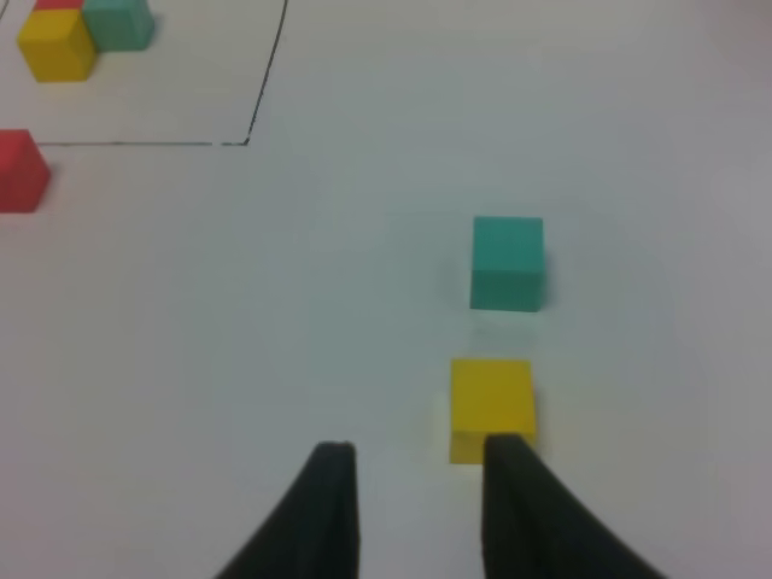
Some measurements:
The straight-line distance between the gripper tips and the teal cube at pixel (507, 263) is thirty centimetres.
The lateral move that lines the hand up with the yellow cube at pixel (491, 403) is five centimetres to the right.
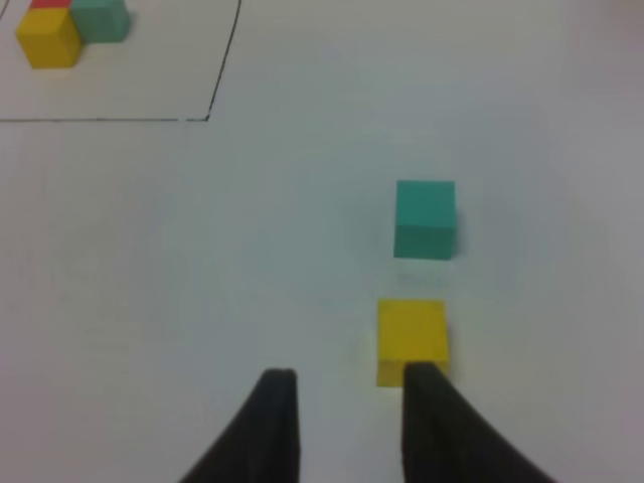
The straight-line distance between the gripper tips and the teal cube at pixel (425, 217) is thirty centimetres.
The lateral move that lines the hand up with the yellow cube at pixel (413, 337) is six centimetres to the right.
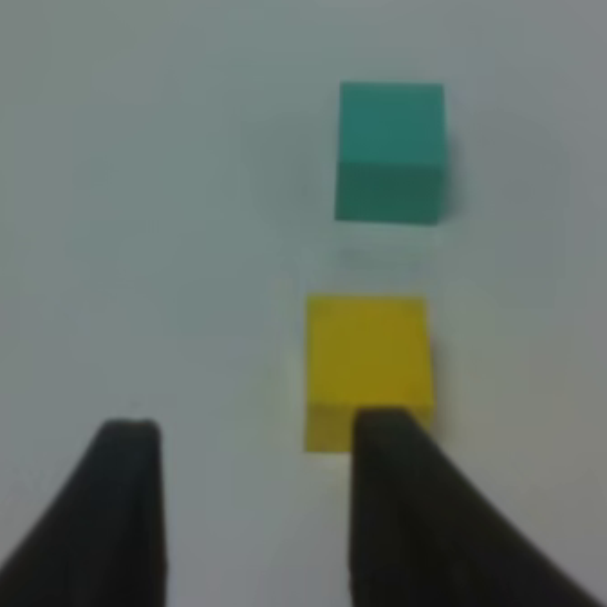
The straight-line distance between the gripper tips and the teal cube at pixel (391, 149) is thirty centimetres.
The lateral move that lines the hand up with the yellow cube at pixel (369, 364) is six centimetres to the right.
